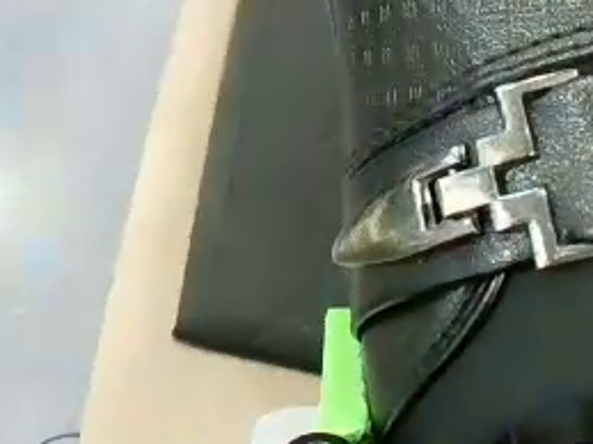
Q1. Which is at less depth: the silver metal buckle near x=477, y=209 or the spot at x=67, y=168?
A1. The silver metal buckle near x=477, y=209.

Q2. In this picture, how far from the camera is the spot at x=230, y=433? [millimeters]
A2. 342 mm.

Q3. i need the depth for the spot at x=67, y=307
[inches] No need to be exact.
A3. 48 in.

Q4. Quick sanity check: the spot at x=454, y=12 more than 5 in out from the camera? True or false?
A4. False.

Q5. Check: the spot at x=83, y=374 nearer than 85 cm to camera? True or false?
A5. False.

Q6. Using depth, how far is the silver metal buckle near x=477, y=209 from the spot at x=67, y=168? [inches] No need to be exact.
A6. 47 in.

